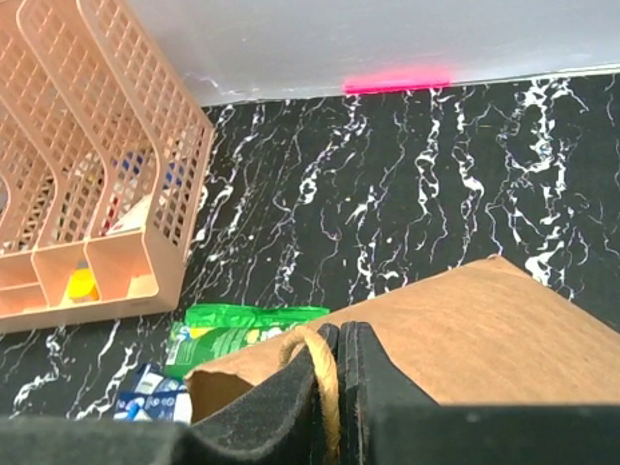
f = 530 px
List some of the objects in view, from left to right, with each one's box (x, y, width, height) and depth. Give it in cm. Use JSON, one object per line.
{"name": "blue packet", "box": [114, 363, 78, 61], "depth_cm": 52.3}
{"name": "green plastic packet", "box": [164, 303, 165, 76], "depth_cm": 59.5}

